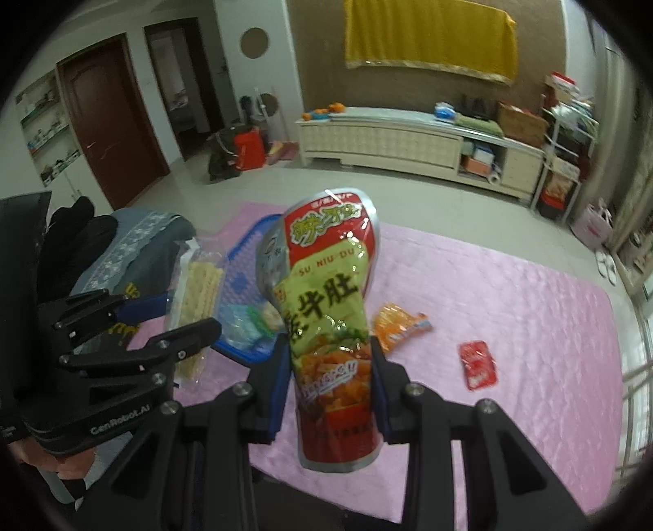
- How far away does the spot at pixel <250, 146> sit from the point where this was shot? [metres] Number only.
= 1.80
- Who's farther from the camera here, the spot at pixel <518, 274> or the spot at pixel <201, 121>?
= spot at pixel <201, 121>
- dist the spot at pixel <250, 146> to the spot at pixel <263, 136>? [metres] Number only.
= 0.18
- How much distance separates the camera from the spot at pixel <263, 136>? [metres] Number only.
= 1.88
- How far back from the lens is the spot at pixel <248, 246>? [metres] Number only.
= 0.44
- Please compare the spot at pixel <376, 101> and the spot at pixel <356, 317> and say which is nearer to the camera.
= spot at pixel <356, 317>
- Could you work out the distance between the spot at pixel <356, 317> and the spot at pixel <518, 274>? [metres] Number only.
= 0.55
